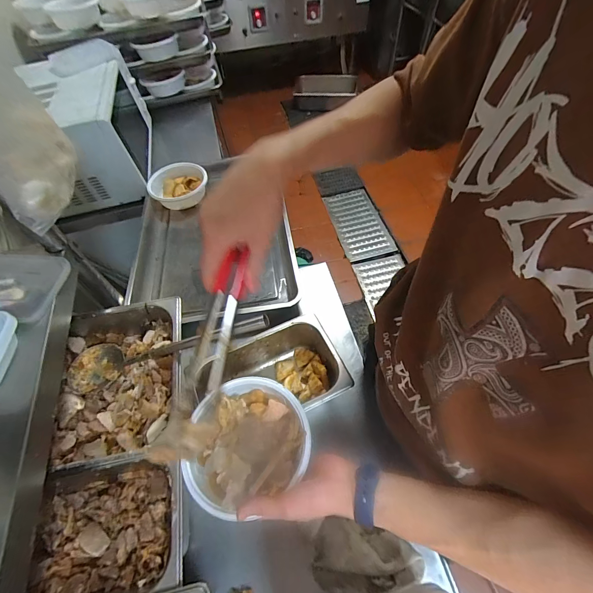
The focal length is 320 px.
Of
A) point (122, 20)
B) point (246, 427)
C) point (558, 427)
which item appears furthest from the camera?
point (122, 20)

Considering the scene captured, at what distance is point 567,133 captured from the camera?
0.607ft

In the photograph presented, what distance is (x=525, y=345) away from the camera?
0.777 ft

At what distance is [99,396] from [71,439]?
74 millimetres

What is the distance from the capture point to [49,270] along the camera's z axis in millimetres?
506

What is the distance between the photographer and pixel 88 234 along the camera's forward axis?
1008 millimetres

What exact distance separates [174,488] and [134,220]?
2.803ft

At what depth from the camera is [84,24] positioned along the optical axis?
3.527 feet

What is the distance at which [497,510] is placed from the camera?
0.301 meters

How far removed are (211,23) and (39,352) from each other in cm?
181.8

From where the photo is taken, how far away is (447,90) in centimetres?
30.5

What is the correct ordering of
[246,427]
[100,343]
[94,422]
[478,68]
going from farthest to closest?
1. [100,343]
2. [94,422]
3. [246,427]
4. [478,68]

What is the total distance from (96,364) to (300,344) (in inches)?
14.98

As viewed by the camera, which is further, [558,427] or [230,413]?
[230,413]

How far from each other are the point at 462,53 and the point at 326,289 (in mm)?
517

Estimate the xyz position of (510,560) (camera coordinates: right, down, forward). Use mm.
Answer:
(186, 230, 277)

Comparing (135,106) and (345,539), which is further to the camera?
(135,106)

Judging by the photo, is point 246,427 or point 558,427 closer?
point 558,427

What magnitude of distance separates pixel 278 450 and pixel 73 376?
1.329 ft

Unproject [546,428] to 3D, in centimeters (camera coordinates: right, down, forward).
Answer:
(19.2, 10.1, 24.4)

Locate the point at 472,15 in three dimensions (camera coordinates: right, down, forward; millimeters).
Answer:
(140, -223, 252)

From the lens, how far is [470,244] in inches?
10.10

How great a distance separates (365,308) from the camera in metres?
1.599
